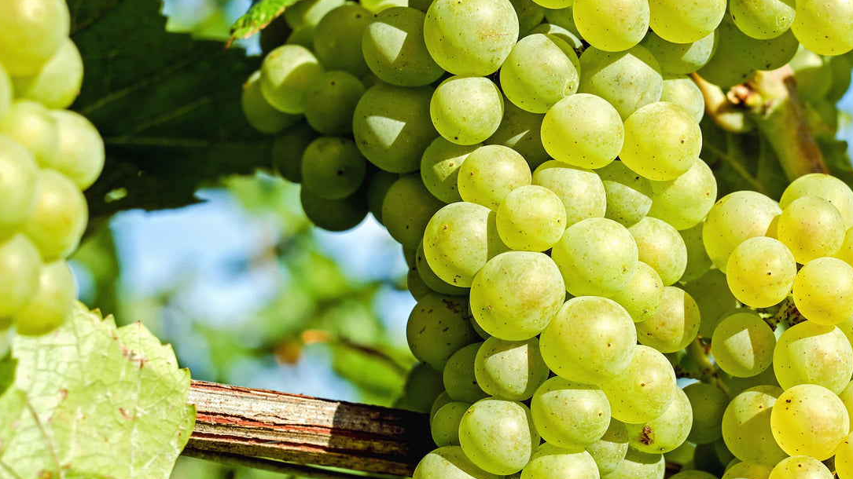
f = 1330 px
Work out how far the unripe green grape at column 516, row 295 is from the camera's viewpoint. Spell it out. twenty centimetres
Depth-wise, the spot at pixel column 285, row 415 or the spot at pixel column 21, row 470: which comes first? the spot at pixel column 21, row 470
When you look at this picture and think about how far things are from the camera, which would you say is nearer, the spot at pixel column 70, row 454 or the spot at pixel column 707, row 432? the spot at pixel column 70, row 454
